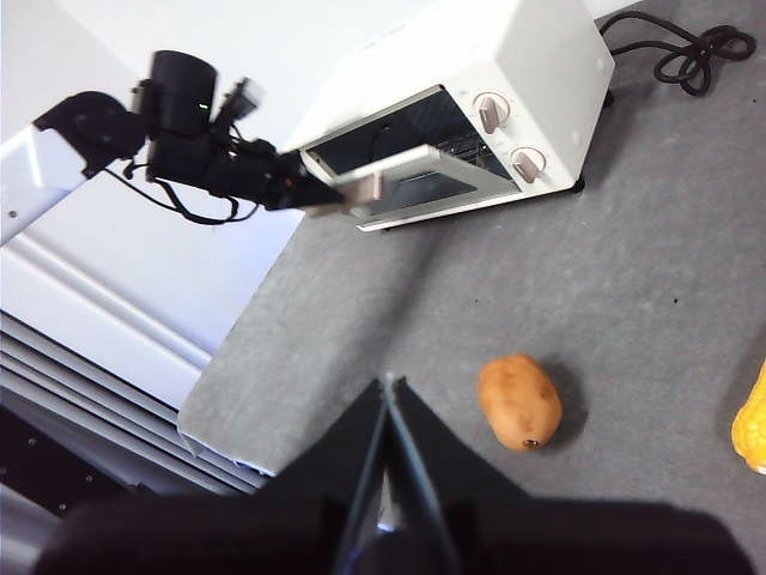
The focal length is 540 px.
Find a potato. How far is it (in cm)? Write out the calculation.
Location: (520, 400)
Edges: (499, 359), (542, 445)
Apparent size = √((542 - 499)² + (445 - 359)²) = 96 px
Physical size ≈ 8.0 cm
Distance from the camera = focal length · physical size / apparent size = 540 · 8.0 / 96 = 45.0 cm
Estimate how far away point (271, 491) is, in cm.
7.7
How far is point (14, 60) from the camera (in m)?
1.247
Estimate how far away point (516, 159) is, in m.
0.569
